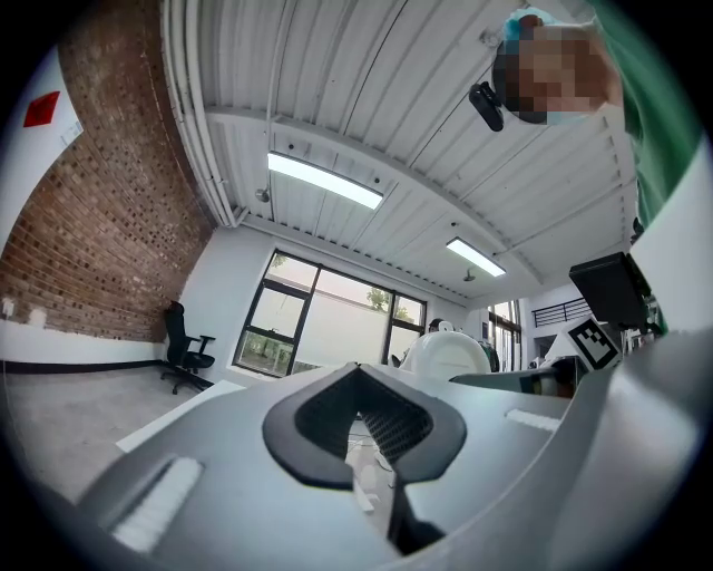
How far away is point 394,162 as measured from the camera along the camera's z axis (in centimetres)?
144.4

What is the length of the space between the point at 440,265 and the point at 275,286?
317.5 cm

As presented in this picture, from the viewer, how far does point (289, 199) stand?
2.296 meters

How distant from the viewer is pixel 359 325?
330.5cm

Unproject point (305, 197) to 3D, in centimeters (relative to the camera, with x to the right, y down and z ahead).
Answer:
(-71.0, -124.6, 222.8)

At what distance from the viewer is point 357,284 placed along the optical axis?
355.9 cm

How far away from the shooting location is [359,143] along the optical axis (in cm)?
136.2

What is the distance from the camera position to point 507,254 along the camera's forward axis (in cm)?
201.3

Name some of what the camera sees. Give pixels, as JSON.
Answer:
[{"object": "brick wall", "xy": [100, 224]}]

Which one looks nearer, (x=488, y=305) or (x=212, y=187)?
(x=212, y=187)

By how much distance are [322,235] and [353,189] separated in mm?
1608

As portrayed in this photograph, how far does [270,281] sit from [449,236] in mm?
3140

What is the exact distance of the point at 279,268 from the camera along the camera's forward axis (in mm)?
3071

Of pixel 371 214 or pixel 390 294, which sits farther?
pixel 390 294

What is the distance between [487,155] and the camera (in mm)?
1133

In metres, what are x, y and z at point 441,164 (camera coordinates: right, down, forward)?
(0.886, -1.223, 1.395)

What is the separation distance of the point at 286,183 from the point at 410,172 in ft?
5.299

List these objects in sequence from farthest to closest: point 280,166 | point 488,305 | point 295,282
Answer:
point 488,305 → point 295,282 → point 280,166
